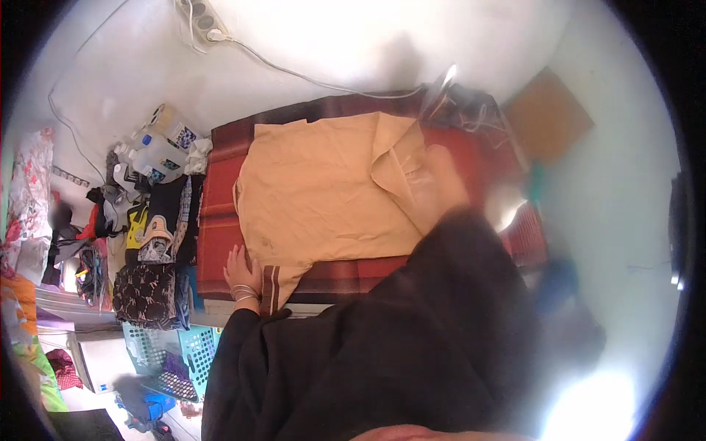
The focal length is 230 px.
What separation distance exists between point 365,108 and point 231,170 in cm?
45.0

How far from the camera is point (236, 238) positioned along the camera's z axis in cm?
57.3

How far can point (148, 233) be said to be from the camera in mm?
519

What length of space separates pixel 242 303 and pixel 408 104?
2.354ft

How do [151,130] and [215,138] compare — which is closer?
[151,130]

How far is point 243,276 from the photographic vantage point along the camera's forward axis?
52.2cm

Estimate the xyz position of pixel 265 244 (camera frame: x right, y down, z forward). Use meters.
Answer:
(-0.188, 0.035, 0.546)

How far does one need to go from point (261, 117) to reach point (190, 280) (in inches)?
22.66

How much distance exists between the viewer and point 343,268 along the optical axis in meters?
0.520

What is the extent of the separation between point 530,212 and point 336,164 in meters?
0.566

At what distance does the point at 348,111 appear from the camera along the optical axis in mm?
603

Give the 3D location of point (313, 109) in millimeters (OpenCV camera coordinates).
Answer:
(-84, -373, 629)

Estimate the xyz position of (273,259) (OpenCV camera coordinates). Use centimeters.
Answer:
(-16.3, 7.2, 53.5)

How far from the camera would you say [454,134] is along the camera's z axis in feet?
1.770

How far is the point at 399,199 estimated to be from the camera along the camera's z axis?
53.0 centimetres

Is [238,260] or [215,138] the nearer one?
[238,260]

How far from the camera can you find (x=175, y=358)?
0.873m

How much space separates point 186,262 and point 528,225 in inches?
40.15

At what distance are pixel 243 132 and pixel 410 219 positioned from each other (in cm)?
59.4

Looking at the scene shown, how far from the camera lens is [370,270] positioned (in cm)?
51.5
